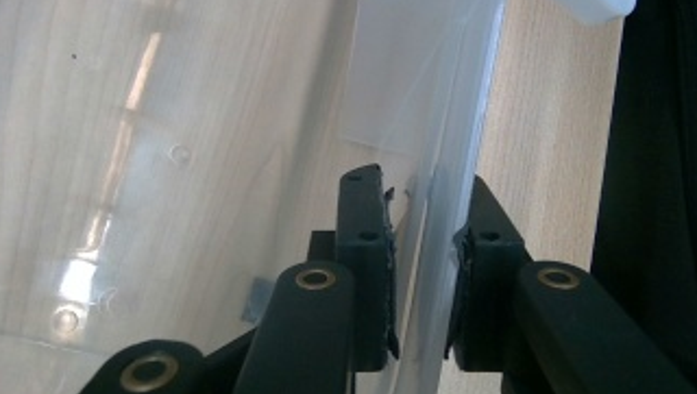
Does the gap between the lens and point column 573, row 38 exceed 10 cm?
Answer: Yes.
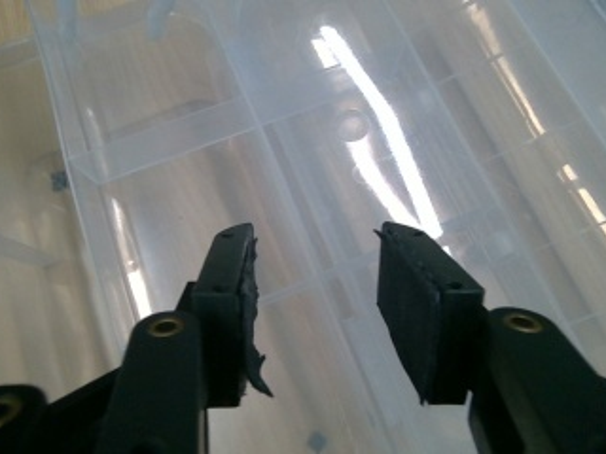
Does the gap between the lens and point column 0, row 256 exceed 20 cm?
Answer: Yes.
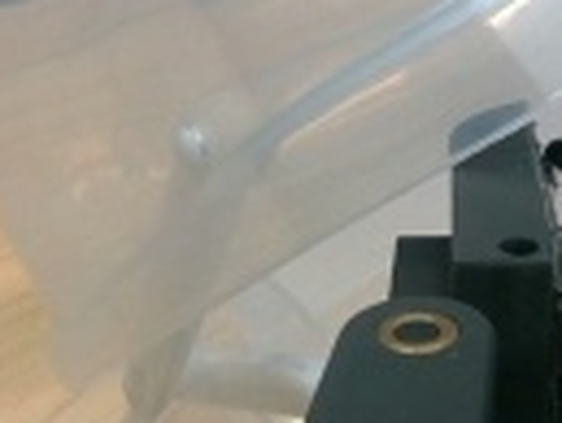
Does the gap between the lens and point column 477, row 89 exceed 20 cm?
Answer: No.
